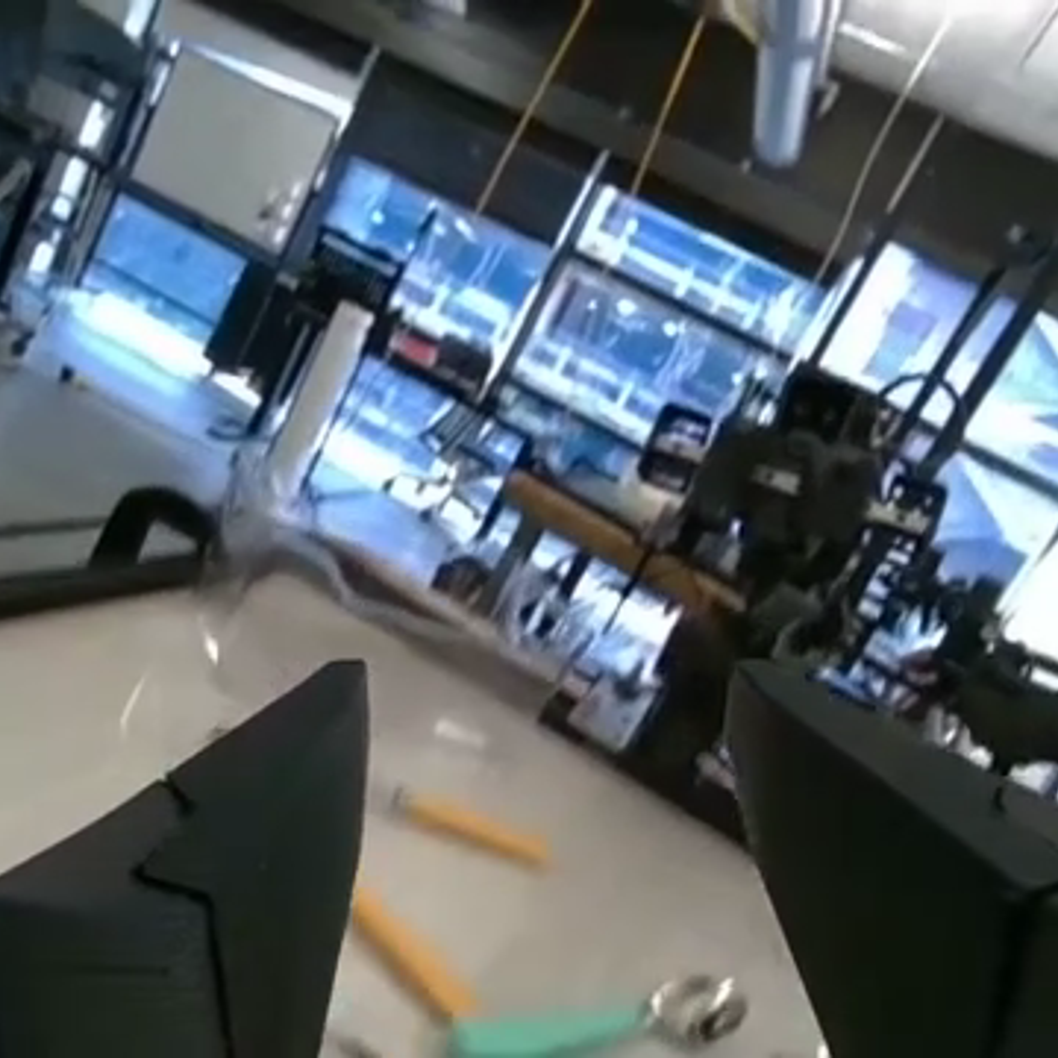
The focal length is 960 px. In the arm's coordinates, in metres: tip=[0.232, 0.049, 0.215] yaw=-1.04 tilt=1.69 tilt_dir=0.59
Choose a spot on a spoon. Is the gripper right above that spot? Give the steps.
Spoon: pixel (692, 1012)
Spot straight below the gripper: below the image
Error right in the image ~ 0.222 m
Error up in the image ~ 0.303 m
Image right, in the arm's axes = (cos(yaw), sin(yaw)) = (cos(-1.04), sin(-1.04)) = (0.506, -0.862)
Image up, in the arm's axes = (-sin(yaw), cos(yaw)) = (0.862, 0.506)
Move = error right * image right + error up * image up = 0.222 * (0.506, -0.862) + 0.303 * (0.862, 0.506) = (0.374, -0.038) m
Goal = tip + move = (0.232, 0.049) + (0.374, -0.038) = (0.606, 0.011) m
Length of the move = sqrt(0.374**2 + (-0.038)**2) = 0.376 m
Lined up (within 0.02 m)? 0.376 >= 0.02, so no
